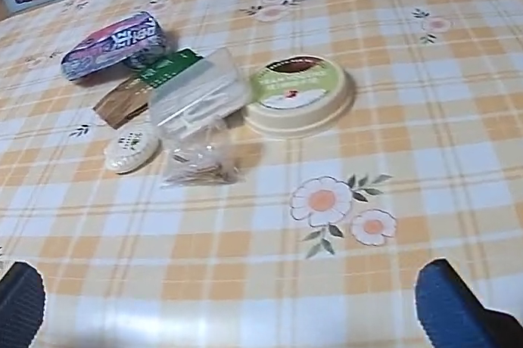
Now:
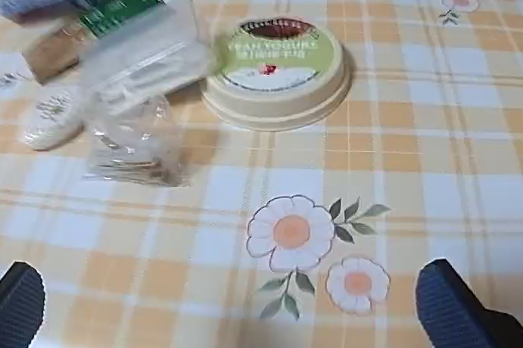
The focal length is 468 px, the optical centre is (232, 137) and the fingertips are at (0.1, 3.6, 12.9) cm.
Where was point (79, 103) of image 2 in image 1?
[151, 135]
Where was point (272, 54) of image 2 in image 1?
[293, 83]
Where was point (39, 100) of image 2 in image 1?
[119, 137]
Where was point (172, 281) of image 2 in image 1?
[240, 244]
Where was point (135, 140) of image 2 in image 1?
[201, 152]
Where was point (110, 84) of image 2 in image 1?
[173, 119]
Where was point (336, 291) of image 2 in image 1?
[358, 233]
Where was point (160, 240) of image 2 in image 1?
[227, 220]
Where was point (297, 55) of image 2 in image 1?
[312, 81]
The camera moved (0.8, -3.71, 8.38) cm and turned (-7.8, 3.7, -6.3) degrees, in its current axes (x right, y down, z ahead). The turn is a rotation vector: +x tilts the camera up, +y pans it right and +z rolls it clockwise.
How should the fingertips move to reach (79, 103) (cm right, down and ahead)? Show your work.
Same point in image 1: (151, 135)
Lens distortion: too large to triangulate
Depth ≈ 26.2 cm
Right of the camera ≈ -8.9 cm
Down from the camera ≈ -2.0 cm
From the fingertips = (right, down, depth) − fingertips = (-8.9, -2.0, 26.2) − (0.1, 3.6, 12.9) = (-9.0, -5.6, 13.3) cm
Between the fingers? no
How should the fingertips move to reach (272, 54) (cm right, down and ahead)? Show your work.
Same point in image 1: (293, 83)
Lens distortion: small
With the camera's turn undone = (293, 83) rotated by (7.8, -3.7, 6.3) degrees = (273, 23)
Shift in y = 23 − 54 = -31 px
Pixels from centre = 23 − 137 = -114 px
Depth = (focal length × move down − pixels from centre × move ahead) ÷ shift = (468 × (-3.71) − (-114) × 8.38) ÷ (-31) = (-1736.28 − (-955.32)) ÷ (-31) = -780.96 ÷ (-31) = 25.2 cm
Right of the camera = (x − centre x) × depth ÷ focal length = (272 − 232) × 25.2 ÷ 468 = 2.2 cm
Down from the camera = (y − centre y) × depth ÷ focal length = (54 − 137) × 25.2 ÷ 468 = -4.5 cm
From the fingertips = (right, down, depth) − fingertips = (2.2, -4.5, 25.2) − (0.1, 3.6, 12.9) = (2.1, -8.1, 12.3) cm
Between the fingers? no
